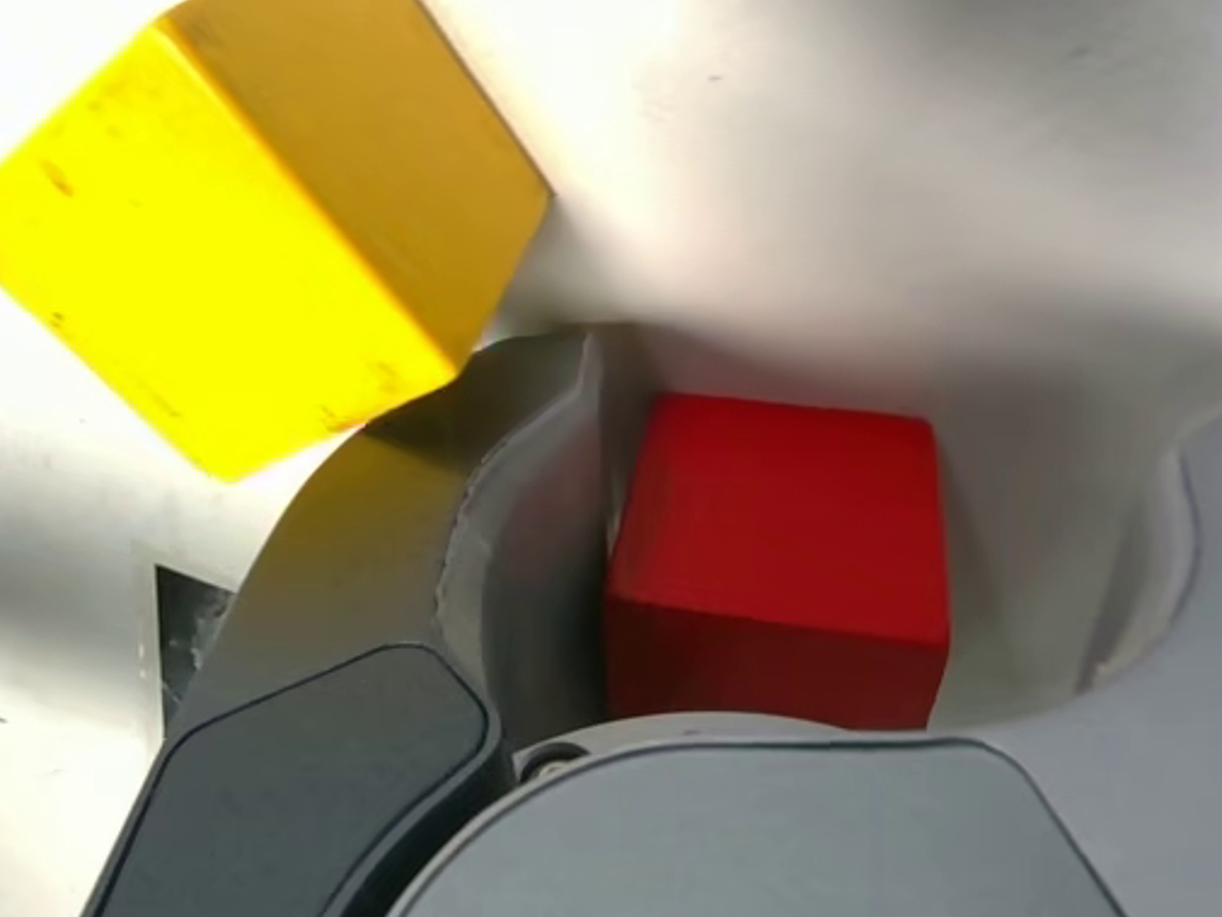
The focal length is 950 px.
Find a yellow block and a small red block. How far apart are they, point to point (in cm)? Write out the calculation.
Yellow block: pixel (272, 221), depth ≈ 8.6 cm
Small red block: pixel (777, 572), depth ≈ 11.0 cm
Gap across the image ≈ 6.2 cm
Depth gap = 11.0 - 8.6 = 2.4 cm
Straight-line distance = √(gap across the image² + depth gap²) = √(6.2² + 2.4²) = 6.6 cm
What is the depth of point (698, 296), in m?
0.128
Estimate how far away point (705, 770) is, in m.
0.059
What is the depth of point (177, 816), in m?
0.065
